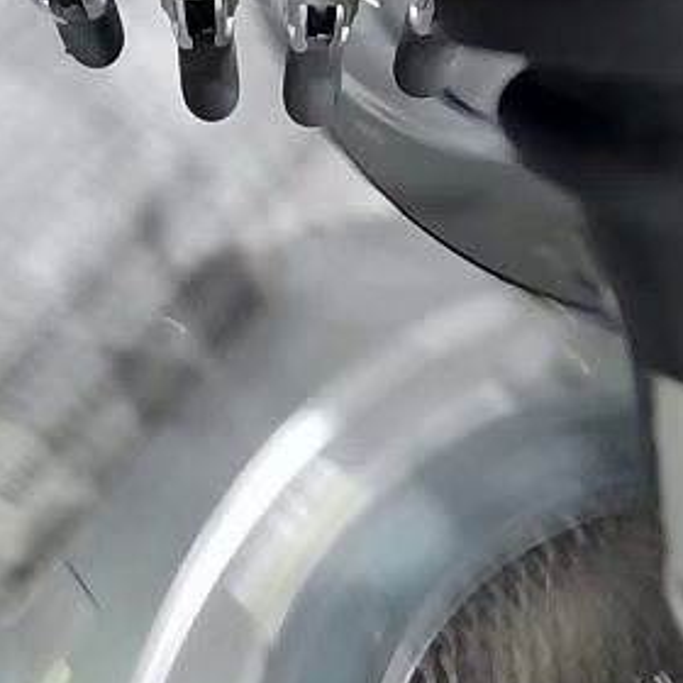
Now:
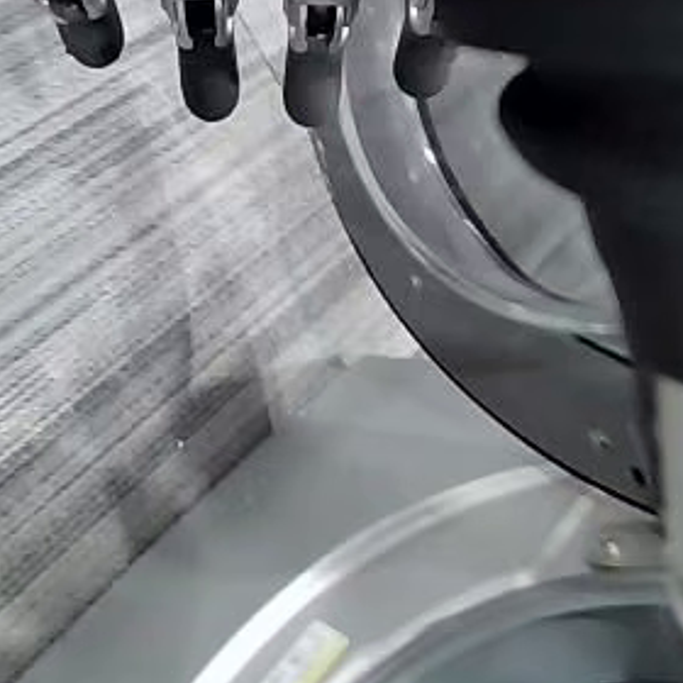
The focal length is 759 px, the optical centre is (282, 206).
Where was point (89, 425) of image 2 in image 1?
[82, 314]
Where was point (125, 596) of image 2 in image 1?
[143, 464]
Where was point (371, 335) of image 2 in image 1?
[341, 196]
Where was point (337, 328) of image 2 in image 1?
[308, 193]
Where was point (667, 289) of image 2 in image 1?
on the gripper
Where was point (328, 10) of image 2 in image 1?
on the gripper
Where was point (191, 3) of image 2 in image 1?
on the gripper
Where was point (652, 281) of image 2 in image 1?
on the gripper
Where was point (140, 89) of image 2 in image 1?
out of view
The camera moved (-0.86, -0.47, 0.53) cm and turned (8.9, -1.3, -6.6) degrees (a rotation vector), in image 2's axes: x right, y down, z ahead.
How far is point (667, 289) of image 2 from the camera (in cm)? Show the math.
Same point in image 1: it moves with the camera, so can't triangulate
Estimated depth ≈ 6.9 cm
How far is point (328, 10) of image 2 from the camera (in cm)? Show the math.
Same point in image 1: it moves with the camera, so can't triangulate
Estimated depth ≈ 14.6 cm
